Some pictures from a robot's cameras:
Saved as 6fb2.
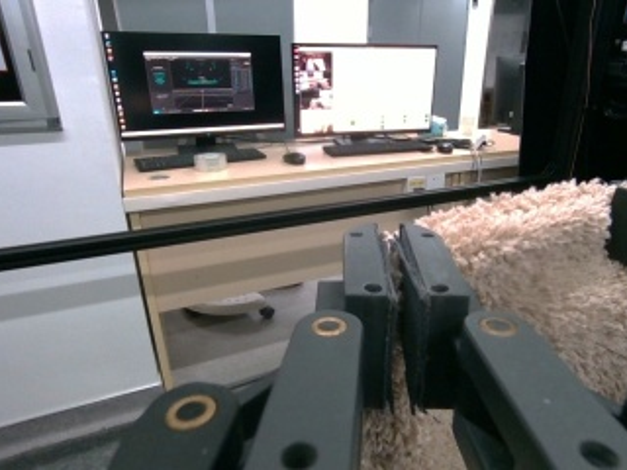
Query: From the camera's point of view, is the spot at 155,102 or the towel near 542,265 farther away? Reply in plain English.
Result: The spot at 155,102 lies farther out.
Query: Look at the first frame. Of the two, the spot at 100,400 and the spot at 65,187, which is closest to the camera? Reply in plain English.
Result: The spot at 65,187.
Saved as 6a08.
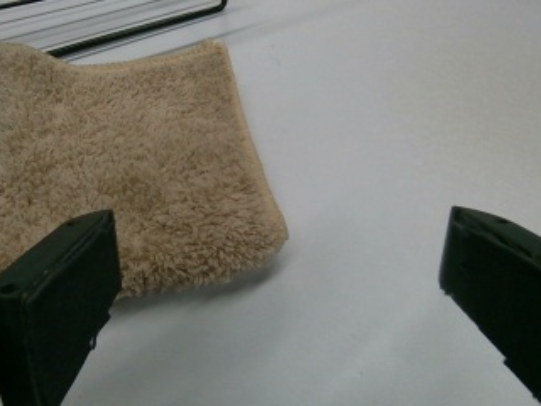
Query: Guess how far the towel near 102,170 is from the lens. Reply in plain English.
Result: I'd estimate 0.14 m.
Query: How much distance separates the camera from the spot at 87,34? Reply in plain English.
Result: That's 0.22 m.
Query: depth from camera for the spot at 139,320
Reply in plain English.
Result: It's 0.12 m away.
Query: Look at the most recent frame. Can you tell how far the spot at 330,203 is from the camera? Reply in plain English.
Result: I'd say 0.17 m.
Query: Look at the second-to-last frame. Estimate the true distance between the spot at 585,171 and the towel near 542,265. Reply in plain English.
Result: 1.50 m or so.
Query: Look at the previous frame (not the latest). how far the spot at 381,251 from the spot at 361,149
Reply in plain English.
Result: Somewhere around 1.57 m.
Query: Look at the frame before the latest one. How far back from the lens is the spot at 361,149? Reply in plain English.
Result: 1.63 m from the camera.
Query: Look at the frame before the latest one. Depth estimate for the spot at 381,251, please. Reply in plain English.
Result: Looks like 0.10 m.
